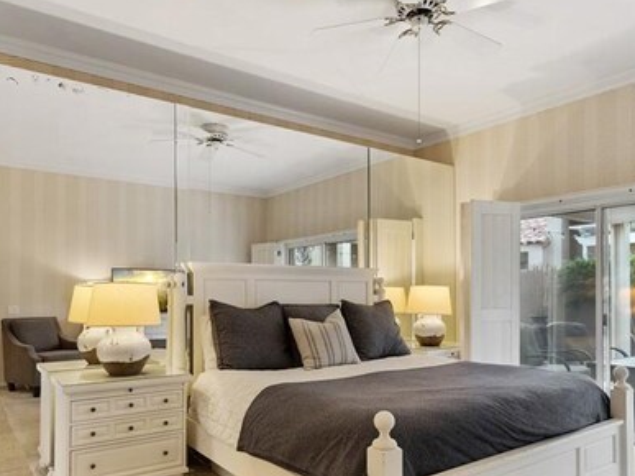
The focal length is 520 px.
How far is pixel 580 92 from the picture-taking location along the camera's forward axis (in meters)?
4.34

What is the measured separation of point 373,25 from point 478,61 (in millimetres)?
966

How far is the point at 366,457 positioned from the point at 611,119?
142 inches

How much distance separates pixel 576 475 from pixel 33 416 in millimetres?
3257

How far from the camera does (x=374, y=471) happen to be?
1875 mm

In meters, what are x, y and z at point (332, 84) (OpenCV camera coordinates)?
(0.13, -1.25, 4.34)

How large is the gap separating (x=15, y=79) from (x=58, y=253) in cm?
109

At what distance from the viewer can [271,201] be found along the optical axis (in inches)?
173

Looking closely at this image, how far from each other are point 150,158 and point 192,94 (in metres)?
0.79

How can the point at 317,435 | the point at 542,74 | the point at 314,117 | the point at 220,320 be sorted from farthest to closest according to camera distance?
1. the point at 314,117
2. the point at 542,74
3. the point at 220,320
4. the point at 317,435

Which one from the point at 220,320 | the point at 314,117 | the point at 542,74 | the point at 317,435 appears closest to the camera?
the point at 317,435

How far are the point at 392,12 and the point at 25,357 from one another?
3.16 m

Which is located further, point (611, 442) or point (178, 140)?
point (178, 140)

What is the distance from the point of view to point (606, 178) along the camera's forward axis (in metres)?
4.17

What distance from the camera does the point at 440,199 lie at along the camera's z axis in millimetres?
5388

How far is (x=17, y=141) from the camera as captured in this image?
3.37m

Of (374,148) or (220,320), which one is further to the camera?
(374,148)

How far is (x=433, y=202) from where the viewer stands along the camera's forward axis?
17.6ft

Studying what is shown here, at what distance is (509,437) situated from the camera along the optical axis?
2325 millimetres

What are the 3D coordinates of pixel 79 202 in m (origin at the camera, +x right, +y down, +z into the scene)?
(-1.61, -0.23, 3.60)

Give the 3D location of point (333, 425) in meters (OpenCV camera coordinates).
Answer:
(0.07, 0.81, 2.16)

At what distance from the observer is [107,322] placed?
123 inches

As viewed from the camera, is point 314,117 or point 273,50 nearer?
point 273,50
